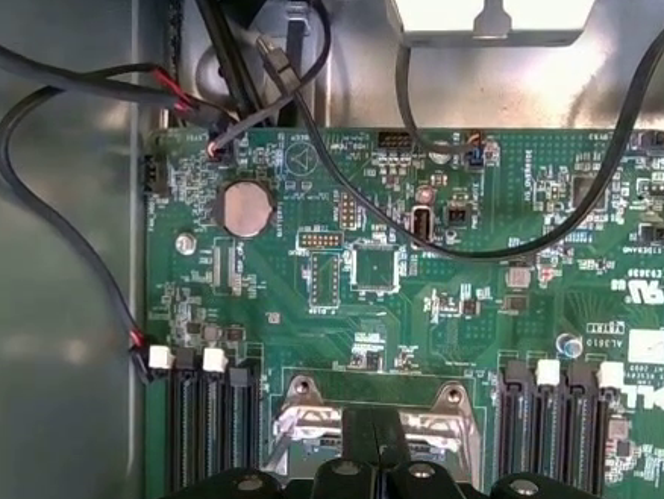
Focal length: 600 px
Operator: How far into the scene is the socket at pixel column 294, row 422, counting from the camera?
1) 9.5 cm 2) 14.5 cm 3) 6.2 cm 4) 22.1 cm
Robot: 4) 22.1 cm
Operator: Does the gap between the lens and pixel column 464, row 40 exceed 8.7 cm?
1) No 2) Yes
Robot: 2) Yes
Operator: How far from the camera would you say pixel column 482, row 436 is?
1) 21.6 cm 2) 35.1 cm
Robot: 1) 21.6 cm
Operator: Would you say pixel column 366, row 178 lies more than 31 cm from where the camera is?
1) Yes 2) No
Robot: 2) No
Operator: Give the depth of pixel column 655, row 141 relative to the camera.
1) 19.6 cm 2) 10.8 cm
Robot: 1) 19.6 cm
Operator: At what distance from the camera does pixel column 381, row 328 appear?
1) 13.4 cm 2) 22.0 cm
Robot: 2) 22.0 cm
